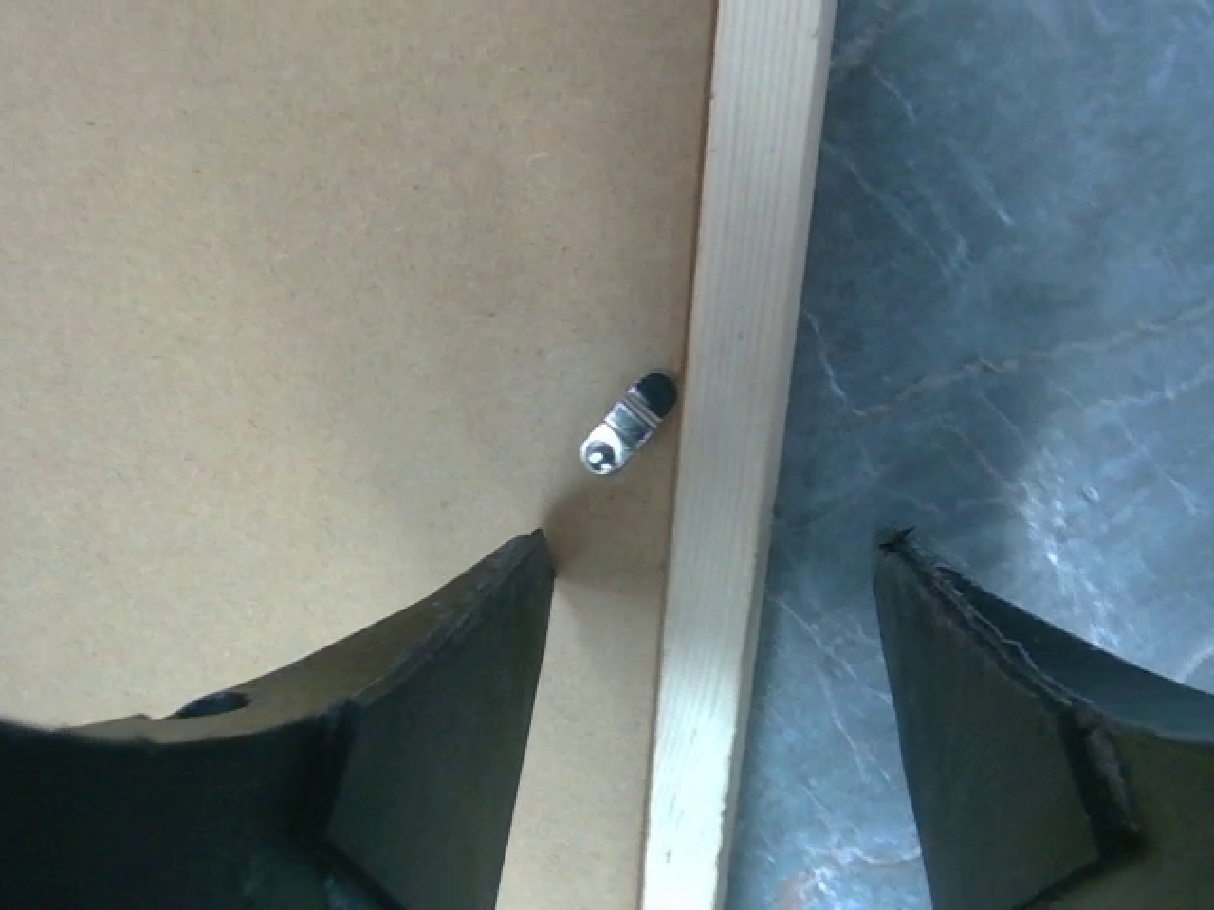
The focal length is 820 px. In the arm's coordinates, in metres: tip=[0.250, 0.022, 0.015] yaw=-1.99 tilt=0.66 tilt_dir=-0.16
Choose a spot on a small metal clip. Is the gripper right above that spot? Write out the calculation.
Small metal clip: at (647, 402)
Going straight down, the gripper lands at: (709, 549)
Error right in the image: about -0.012 m
Error up in the image: about 0.026 m
Image right, in the arm's axes = (cos(yaw), sin(yaw)) = (cos(-1.99), sin(-1.99)) = (-0.407, -0.913)
Image up, in the arm's axes = (-sin(yaw), cos(yaw)) = (0.913, -0.407)
Move = error right * image right + error up * image up = -0.012 * (-0.407, -0.913) + 0.026 * (0.913, -0.407) = (0.029, 0.000) m
New position = tip + move = (0.250, 0.022) + (0.029, 0.000) = (0.279, 0.022) m
Distance to move = sqrt(0.029^2 + 0.000^2) = 0.029 m
Lined up (within 0.02 m)? 0.029 >= 0.02, so no
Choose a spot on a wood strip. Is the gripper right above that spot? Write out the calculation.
Wood strip: at (771, 57)
Going straight down, the gripper lands at: (709, 549)
Error right in the image: about 0.009 m
Error up in the image: about 0.083 m
Image right, in the arm's axes = (cos(yaw), sin(yaw)) = (cos(-1.99), sin(-1.99)) = (-0.407, -0.913)
Image up, in the arm's axes = (-sin(yaw), cos(yaw)) = (0.913, -0.407)
Move = error right * image right + error up * image up = 0.009 * (-0.407, -0.913) + 0.083 * (0.913, -0.407) = (0.072, -0.042) m
New position = tip + move = (0.250, 0.022) + (0.072, -0.042) = (0.322, -0.020) m
Distance to move = sqrt(0.072^2 + (-0.042)^2) = 0.083 m
Lined up (within 0.02 m)? 0.083 >= 0.02, so no
